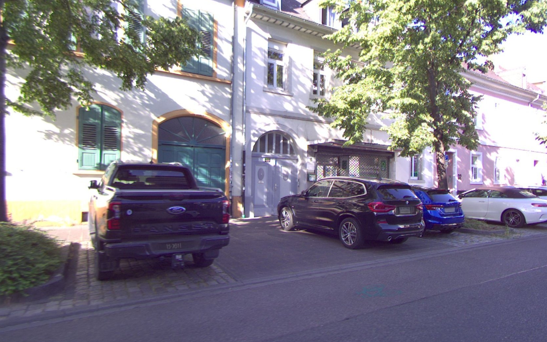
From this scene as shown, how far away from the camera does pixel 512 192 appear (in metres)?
12.1

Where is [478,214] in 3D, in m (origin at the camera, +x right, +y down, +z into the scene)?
(8.17, 1.68, 12.83)

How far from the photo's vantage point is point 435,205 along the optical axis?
929 cm

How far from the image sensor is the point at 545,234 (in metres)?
9.99

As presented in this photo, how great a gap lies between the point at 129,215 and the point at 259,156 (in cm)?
971

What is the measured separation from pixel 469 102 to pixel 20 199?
16064 mm

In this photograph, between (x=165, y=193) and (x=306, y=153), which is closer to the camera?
(x=165, y=193)

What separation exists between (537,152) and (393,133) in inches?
980

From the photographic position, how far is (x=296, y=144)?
14540 millimetres

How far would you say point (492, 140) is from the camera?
23040mm

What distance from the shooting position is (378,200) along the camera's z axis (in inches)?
285

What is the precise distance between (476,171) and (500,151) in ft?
10.8

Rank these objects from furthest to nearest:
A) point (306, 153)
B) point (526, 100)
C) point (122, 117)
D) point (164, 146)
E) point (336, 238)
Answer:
point (526, 100) → point (306, 153) → point (164, 146) → point (122, 117) → point (336, 238)

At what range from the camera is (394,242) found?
26.8 ft

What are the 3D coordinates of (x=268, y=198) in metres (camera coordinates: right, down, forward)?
(-0.23, 1.14, 14.00)

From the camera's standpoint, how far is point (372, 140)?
14.9 meters

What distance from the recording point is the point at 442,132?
11749 millimetres

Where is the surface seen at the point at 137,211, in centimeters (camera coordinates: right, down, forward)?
(-183, 53, 438)

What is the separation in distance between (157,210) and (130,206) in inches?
14.0

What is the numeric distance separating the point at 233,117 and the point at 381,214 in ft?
24.9

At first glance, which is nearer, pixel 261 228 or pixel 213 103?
pixel 261 228

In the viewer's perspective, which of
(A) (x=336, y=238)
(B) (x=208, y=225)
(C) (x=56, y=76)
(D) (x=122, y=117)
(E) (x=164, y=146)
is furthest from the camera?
(E) (x=164, y=146)

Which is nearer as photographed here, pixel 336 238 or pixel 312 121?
pixel 336 238
